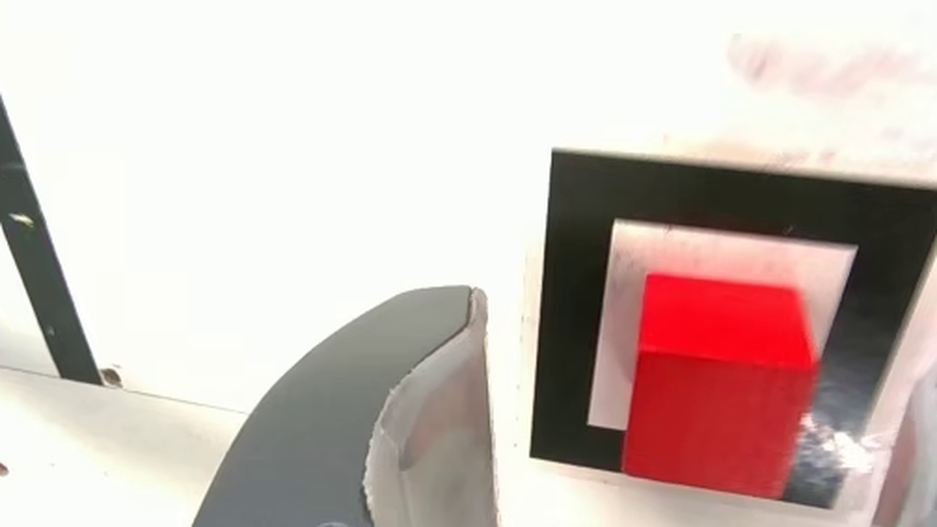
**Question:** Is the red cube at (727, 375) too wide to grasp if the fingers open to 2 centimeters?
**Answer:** Yes.

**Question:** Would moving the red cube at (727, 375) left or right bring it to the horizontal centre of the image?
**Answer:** left

